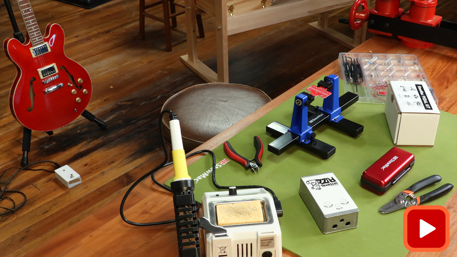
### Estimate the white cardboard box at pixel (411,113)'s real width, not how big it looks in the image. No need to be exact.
0.1 metres

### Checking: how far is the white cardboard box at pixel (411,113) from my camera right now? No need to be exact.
1.2 metres

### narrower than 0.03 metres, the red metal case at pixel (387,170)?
No

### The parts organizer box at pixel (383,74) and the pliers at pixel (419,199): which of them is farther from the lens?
The parts organizer box

